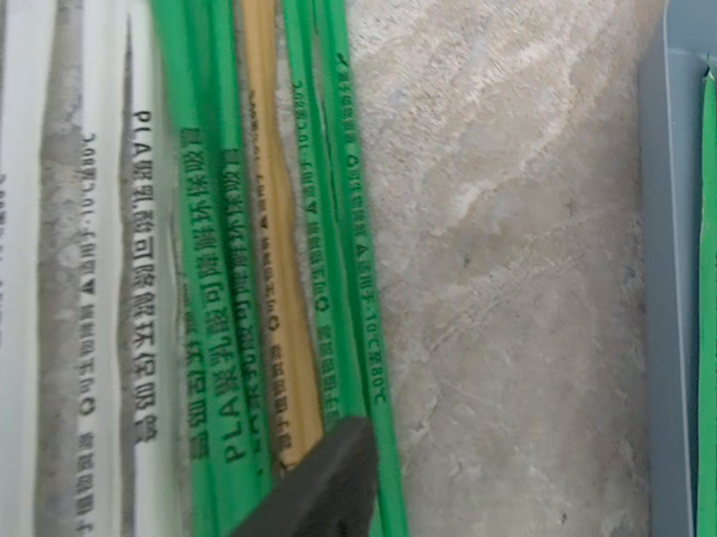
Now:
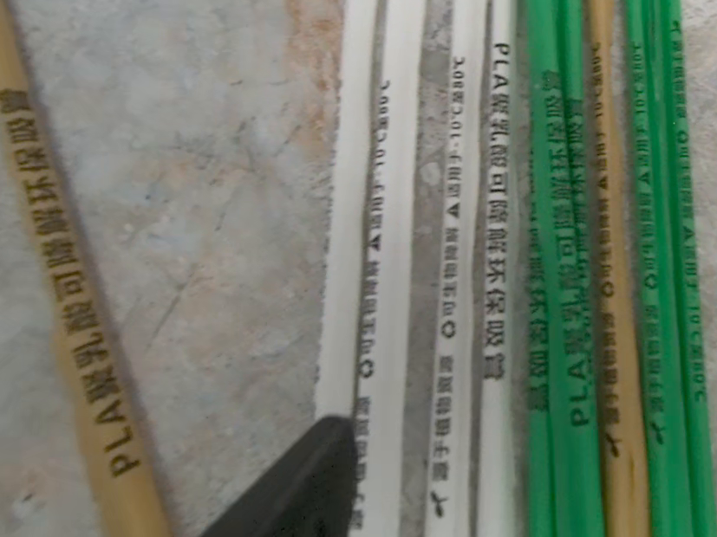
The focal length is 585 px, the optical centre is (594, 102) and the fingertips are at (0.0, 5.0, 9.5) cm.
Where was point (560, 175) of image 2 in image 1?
[203, 226]
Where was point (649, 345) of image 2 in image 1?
[323, 364]
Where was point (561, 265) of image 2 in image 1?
[207, 312]
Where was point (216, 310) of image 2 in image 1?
out of view
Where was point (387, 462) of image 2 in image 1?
out of view
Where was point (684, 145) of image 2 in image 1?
[355, 167]
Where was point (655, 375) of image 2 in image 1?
[329, 391]
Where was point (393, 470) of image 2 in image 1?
out of view
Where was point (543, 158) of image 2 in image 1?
[185, 214]
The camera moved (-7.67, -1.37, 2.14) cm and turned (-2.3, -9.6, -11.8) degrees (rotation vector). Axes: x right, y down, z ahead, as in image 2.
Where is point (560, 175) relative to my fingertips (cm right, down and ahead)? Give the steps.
In image 1: (203, 226)
Lens distortion: small
With the camera's turn undone = (203, 226) rotated by (2.3, 9.6, 11.8) degrees = (320, 127)
Shift in x = 320 − 560 = -240 px
Pixels from centre = 320 − 594 = -274 px
Depth = (focal length × move right − pixels from centre × move ahead) / shift = (585 × (-7.67) − (-274) × 2.14) / (-240) = (-4486.95 − (-586.36)) / (-240) = -3900.59 / (-240) = 16.3 cm
Right of the camera = (x − centre x) × depth / focal length = (560 − 594) × 16.3 / 585 = -0.9 cm
Down from the camera = (y − centre y) × depth / focal length = (175 − 102) × 16.3 / 585 = 2.0 cm
Offset = (right, down, depth) − fingertips = (-0.9, 2.0, 16.3) − (0.0, 5.0, 9.5) = (-0.9, -3.0, 6.8) cm
Between the fingers? no
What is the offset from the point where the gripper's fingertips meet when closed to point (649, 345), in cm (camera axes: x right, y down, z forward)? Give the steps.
In image 1: (323, 364)
Lens distortion: small
With the camera's turn undone = (323, 364) rotated by (2.3, 9.6, 11.8) degrees = (396, 274)
Shift in x = 396 − 649 = -253 px
Pixels from centre = 396 − 594 = -198 px
Depth = (focal length × move right − pixels from centre × move ahead) / shift = (585 × (-7.67) − (-198) × 2.14) / (-253) = (-4486.95 − (-423.72)) / (-253) = -4063.23 / (-253) = 16.1 cm
Right of the camera ≈ 1.5 cm
Down from the camera ≈ 6.3 cm
Offset = (right, down, depth) − fingertips = (1.5, 6.3, 16.1) − (0.0, 5.0, 9.5) = (1.5, 1.3, 6.6) cm
Between the fingers? no
